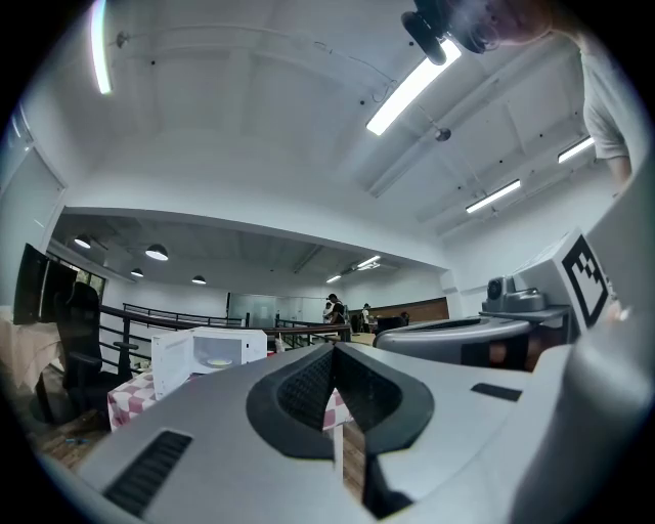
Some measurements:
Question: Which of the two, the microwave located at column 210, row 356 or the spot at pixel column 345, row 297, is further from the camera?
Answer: That's the spot at pixel column 345, row 297.

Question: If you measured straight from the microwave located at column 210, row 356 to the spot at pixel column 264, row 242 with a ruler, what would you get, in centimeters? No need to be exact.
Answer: Close to 418 cm.

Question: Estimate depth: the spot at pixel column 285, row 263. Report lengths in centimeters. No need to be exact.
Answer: 611 cm, roughly.

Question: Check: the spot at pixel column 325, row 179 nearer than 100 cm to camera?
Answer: No.

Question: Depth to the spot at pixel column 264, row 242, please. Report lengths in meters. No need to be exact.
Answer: 4.58 m or so.

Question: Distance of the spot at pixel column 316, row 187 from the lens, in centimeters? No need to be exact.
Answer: It's about 236 cm away.

